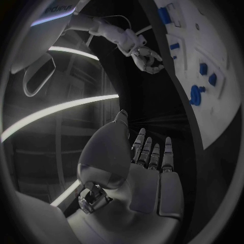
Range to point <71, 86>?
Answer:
191.3 cm.
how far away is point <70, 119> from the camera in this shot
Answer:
180.2 cm.
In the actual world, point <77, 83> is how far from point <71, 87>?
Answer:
30.5 cm.
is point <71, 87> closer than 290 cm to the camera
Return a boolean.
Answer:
True
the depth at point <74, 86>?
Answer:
200.7 cm.
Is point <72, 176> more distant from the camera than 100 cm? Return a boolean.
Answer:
True
